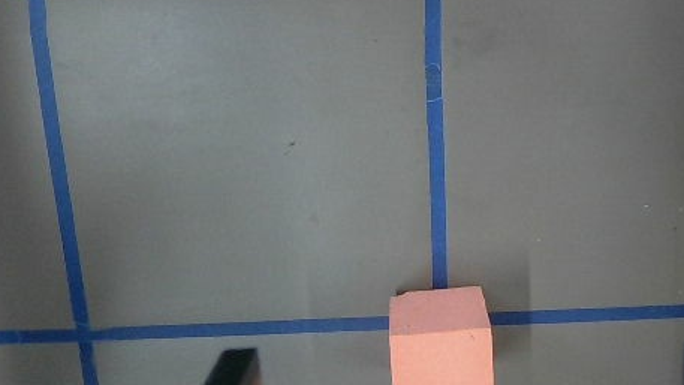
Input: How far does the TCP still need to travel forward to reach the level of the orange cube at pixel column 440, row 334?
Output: To be level with the orange cube at pixel column 440, row 334, the gripper must still advance 24.8 centimeters.
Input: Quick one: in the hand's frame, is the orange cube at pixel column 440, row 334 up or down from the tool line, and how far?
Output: For the arm to point straight at the orange cube at pixel column 440, row 334, its up/down shift in gripper coordinates is 10.0 centimeters down.
